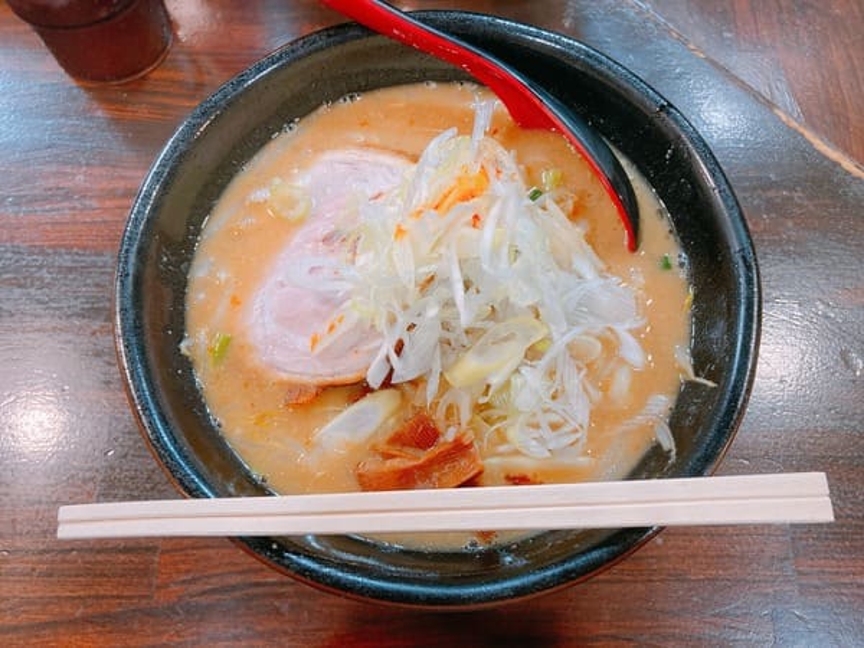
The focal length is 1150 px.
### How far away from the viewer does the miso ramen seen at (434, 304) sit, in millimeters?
337 mm

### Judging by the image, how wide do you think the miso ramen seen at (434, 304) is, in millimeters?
151 mm

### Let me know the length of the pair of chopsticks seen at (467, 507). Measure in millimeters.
192 mm

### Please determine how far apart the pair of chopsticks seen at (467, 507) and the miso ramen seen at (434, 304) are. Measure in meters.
0.072 m

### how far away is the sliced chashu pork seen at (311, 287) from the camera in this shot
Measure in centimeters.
35.8 cm

